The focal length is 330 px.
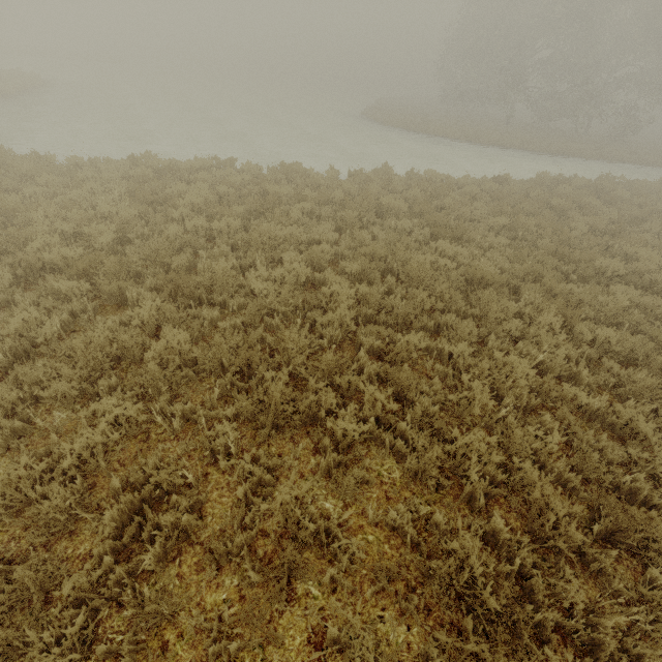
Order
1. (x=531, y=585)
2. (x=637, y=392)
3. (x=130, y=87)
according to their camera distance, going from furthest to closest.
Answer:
(x=130, y=87) → (x=637, y=392) → (x=531, y=585)

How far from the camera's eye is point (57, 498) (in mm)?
3025

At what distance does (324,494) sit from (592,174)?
88.7ft

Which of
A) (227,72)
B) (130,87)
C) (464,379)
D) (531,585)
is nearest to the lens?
(531,585)

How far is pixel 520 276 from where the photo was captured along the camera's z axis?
748 centimetres

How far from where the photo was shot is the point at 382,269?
7594 millimetres

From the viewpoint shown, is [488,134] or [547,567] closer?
[547,567]

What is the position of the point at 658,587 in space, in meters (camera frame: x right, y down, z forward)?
(3.15, 2.47, 3.19)

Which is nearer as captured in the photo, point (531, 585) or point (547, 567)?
point (531, 585)

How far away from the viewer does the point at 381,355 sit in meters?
5.55

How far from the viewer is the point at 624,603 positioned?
10.3 ft

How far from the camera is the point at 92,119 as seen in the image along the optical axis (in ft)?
63.0

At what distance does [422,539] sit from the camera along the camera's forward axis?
11.2 feet

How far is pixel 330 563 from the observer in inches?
125

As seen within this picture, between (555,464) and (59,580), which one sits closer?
(59,580)

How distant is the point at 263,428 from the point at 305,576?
1608mm

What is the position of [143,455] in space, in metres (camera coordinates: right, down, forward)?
(-2.16, 1.43, 3.81)

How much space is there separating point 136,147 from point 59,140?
3.21 m

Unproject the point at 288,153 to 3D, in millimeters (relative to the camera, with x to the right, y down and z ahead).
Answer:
(-2336, -9655, 18016)

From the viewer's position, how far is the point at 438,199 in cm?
1195
